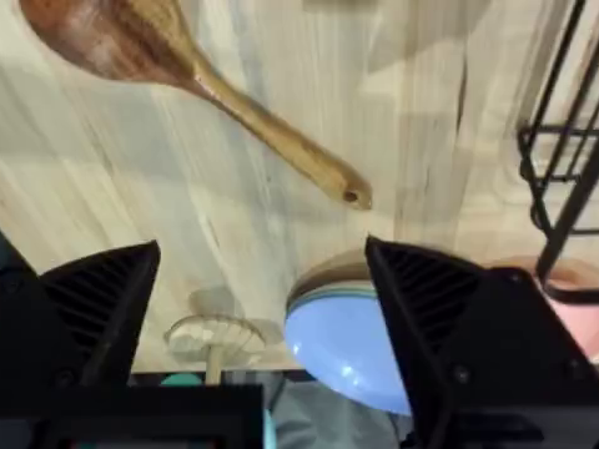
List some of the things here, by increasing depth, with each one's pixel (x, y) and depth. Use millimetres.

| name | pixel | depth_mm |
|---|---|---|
| wooden spoon | [125, 40] | 238 |
| blue bowl | [340, 336] | 412 |

